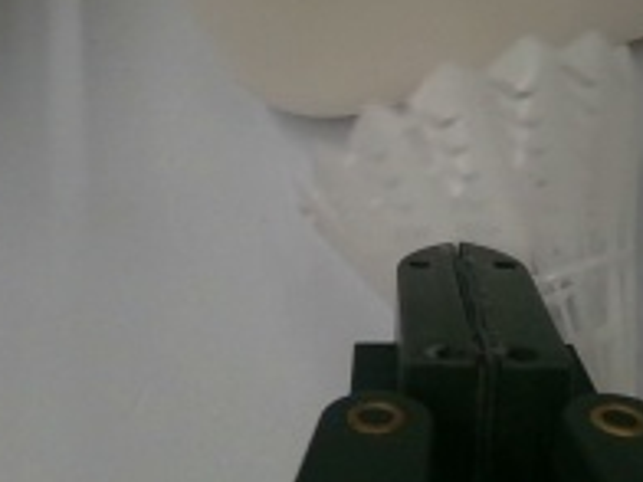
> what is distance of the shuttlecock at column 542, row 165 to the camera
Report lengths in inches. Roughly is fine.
5in
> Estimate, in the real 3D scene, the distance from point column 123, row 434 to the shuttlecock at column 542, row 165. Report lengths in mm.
100mm
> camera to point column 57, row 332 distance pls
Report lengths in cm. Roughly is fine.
17cm
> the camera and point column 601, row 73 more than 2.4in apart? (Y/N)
Y
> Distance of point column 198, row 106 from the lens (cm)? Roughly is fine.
19cm
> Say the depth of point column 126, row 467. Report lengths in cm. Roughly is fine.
15cm
